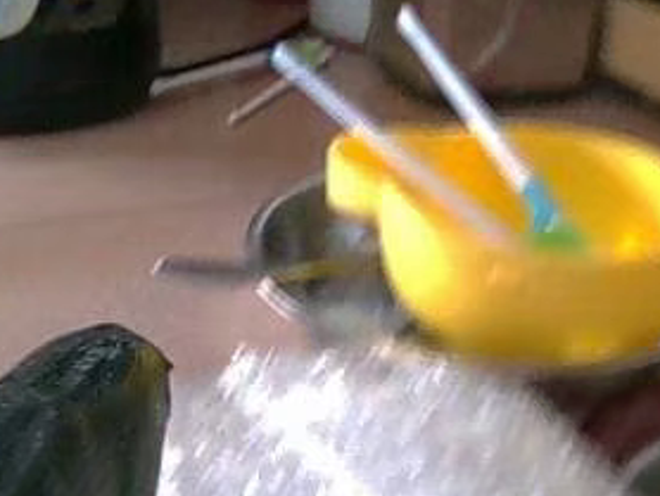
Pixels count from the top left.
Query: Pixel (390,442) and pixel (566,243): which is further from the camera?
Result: pixel (566,243)
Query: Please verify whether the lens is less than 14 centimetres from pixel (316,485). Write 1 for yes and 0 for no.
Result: 0
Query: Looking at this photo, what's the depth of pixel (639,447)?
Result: about 29.2 centimetres
